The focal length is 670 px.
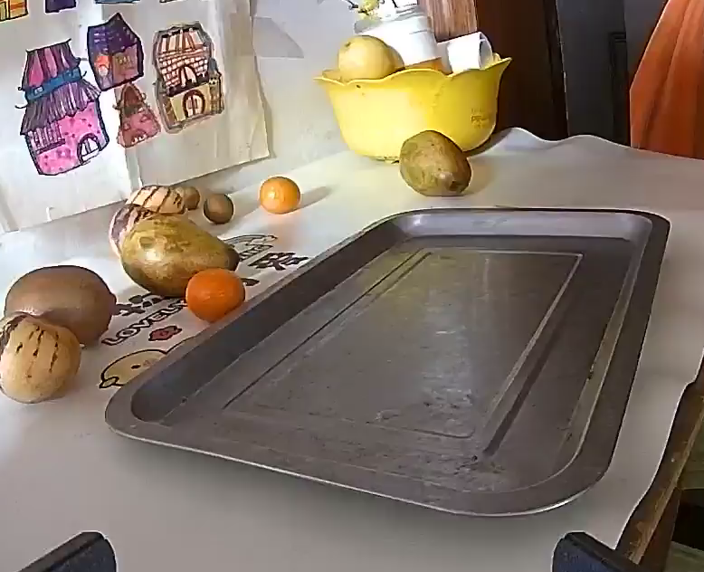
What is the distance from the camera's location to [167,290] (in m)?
0.402

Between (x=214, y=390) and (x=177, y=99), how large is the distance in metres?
0.394

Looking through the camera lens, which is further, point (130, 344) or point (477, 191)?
point (477, 191)

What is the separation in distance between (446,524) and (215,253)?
25.5 cm

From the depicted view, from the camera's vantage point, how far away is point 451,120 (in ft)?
2.138

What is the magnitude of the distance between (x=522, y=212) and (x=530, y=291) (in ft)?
0.345

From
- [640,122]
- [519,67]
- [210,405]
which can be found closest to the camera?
[210,405]

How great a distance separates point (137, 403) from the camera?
0.894 ft

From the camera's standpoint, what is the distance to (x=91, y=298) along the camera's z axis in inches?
13.67

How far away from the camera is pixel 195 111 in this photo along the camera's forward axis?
62.2 cm

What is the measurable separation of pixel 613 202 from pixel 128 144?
407mm

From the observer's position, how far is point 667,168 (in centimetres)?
58.4

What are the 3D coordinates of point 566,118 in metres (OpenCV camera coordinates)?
(0.313, -0.253, 0.945)

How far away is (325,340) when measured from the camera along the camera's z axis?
0.329 meters

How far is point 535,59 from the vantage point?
0.878 m

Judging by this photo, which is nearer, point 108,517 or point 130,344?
point 108,517

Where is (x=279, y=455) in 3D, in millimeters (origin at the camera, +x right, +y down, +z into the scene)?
(-24, 55, 216)
